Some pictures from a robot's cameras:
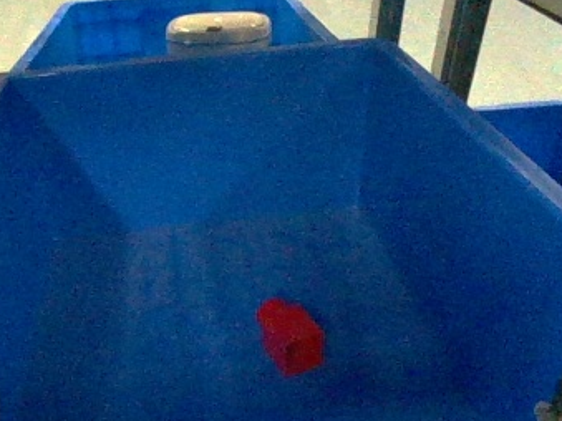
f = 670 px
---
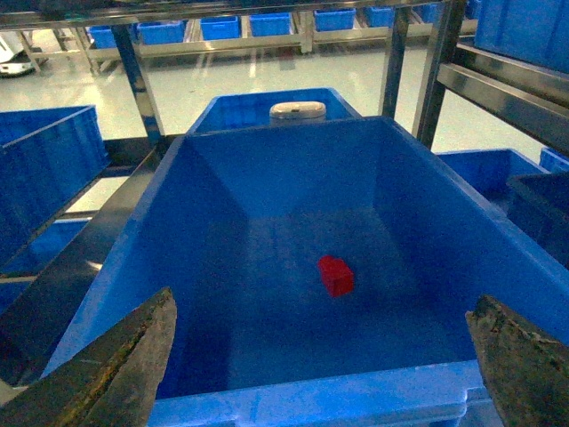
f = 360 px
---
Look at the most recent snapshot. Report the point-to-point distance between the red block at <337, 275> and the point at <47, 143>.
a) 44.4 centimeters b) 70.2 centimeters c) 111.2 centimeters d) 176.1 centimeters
b

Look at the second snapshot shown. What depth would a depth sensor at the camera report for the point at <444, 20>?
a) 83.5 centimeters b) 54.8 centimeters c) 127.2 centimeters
a

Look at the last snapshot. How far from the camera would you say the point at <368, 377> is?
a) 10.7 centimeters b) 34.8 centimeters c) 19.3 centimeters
c

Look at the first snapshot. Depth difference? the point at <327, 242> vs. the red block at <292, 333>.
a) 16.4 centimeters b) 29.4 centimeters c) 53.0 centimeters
a

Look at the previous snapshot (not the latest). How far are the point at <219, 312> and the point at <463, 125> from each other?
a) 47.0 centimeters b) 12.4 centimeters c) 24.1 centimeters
c

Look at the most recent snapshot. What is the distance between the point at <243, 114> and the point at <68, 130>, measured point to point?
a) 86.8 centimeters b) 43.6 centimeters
b

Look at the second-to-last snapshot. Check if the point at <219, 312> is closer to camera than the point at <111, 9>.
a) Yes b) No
a

